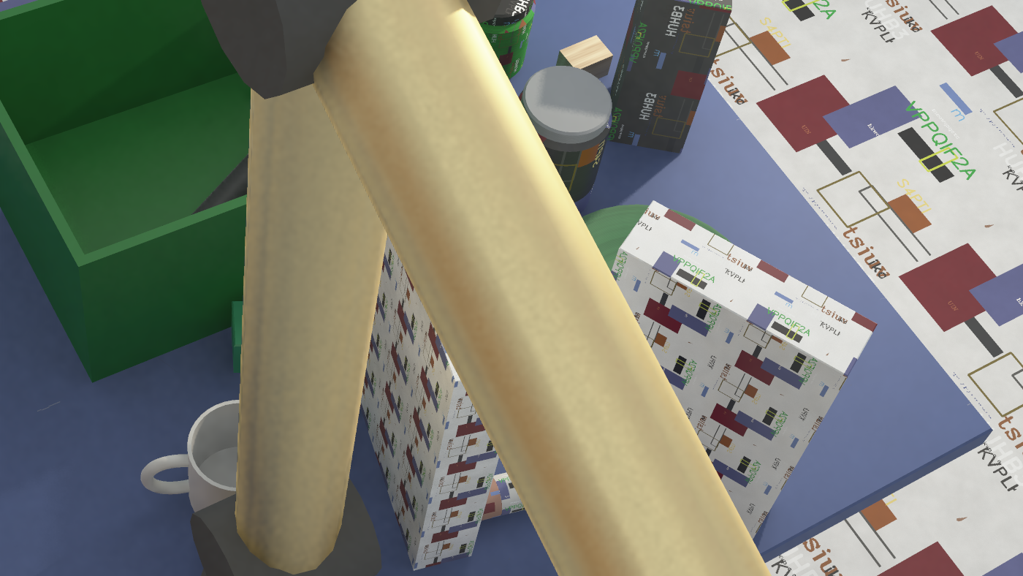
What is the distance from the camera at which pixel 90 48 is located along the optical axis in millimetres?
1494

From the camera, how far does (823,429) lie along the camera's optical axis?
4.926 ft

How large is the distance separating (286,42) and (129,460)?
0.773m

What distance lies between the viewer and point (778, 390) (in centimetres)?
124.5

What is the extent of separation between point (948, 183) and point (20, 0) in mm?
1389

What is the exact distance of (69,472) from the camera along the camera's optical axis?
1379mm

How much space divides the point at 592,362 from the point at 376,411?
74.1 centimetres

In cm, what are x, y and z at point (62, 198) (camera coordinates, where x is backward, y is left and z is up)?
(-152.1, 39.6, 7.9)

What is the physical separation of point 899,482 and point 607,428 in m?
0.891

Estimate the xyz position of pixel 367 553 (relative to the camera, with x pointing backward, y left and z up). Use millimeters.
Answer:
(-1225, 103, -189)

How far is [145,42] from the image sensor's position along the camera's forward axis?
152.6cm

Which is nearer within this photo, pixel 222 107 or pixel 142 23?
pixel 142 23

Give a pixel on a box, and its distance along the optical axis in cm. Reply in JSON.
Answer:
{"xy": [738, 349], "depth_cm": 123.6}

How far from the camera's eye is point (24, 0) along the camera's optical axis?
98.71 inches

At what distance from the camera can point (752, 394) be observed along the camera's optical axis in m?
1.265

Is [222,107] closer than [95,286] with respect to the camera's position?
No

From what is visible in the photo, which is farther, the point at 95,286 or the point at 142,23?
the point at 142,23

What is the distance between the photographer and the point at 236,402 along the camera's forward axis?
4.428 ft
